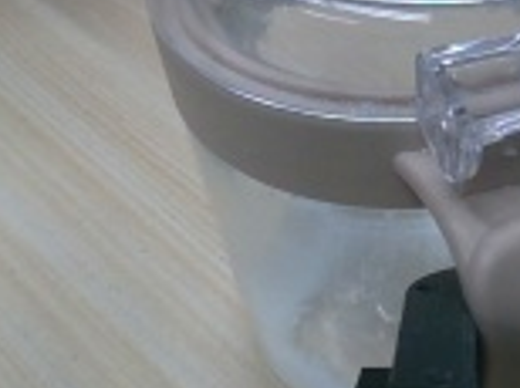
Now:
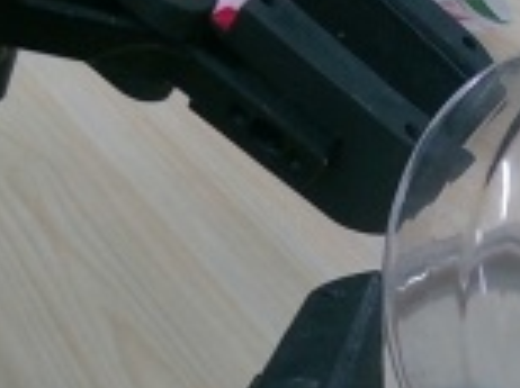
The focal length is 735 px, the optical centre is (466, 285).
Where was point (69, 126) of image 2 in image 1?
out of view
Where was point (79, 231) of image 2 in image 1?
out of view
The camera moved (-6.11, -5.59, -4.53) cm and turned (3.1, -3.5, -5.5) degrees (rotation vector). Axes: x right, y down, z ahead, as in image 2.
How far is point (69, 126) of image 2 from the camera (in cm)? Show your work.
Same point in image 1: out of view, so can't triangulate
Depth ≈ 33.8 cm
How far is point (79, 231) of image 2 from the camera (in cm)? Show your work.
Same point in image 1: out of view, so can't triangulate
Depth ≈ 29.8 cm
